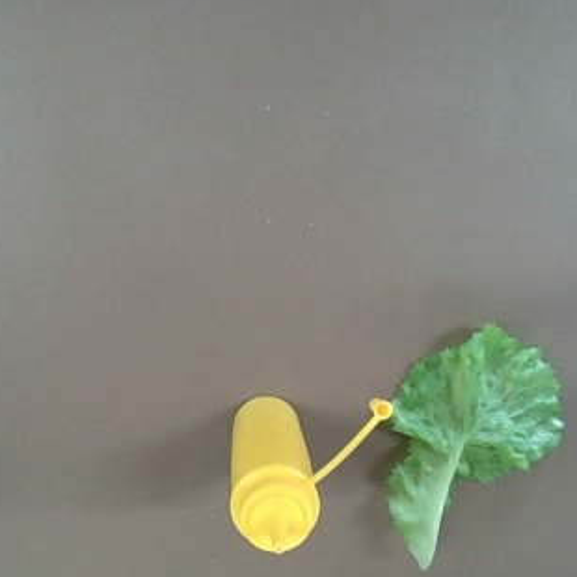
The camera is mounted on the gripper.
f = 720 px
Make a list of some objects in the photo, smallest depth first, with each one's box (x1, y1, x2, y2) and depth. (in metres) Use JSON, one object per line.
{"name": "yellow squeeze bottle", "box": [231, 396, 393, 553], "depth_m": 0.369}
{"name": "green lettuce leaf", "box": [389, 324, 564, 570], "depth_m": 0.497}

